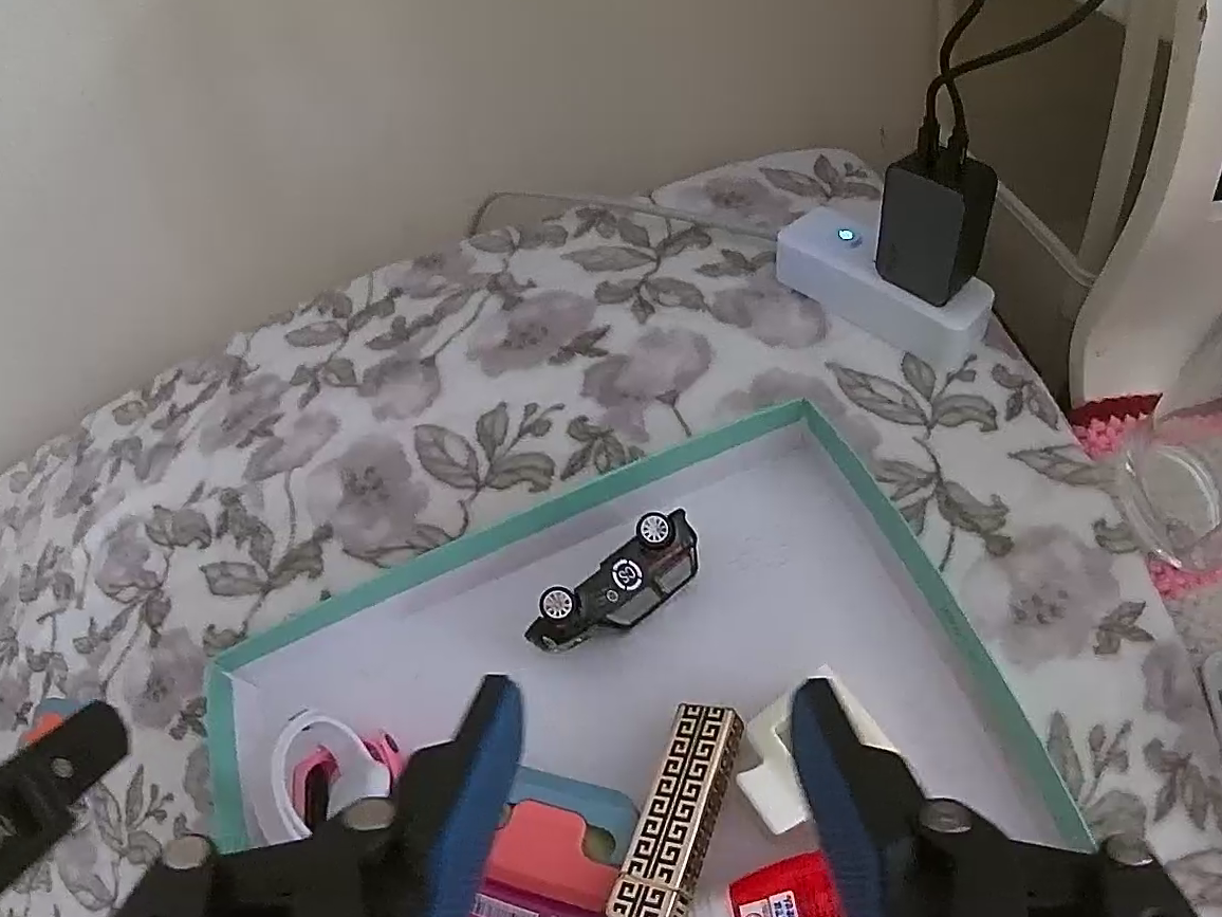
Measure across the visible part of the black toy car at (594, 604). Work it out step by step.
True size ≈ 7.1 cm
Endpoints: (539, 647), (692, 529)
Apparent size = √((692 - 539)² + (647 - 529)²) = 193 px
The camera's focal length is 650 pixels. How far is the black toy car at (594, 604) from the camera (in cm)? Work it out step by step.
Depth = focal length × true size / apparent size = 650 × 7.1 / 193 = 23.9 cm
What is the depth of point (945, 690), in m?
0.216
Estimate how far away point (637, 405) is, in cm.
31.3
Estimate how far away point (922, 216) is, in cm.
24.6
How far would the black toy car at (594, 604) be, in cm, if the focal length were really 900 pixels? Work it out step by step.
Depth = focal length × true size / apparent size = 900 × 7.1 / 193 = 33.1 cm
